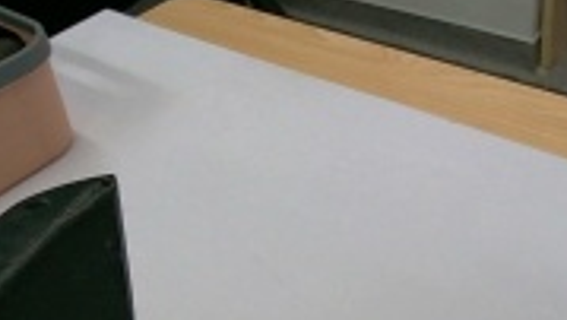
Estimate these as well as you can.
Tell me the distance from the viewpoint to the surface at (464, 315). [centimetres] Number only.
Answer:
35.0
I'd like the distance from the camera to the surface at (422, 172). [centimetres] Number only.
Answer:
44.6
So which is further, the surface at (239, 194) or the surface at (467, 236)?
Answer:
surface at (239, 194)
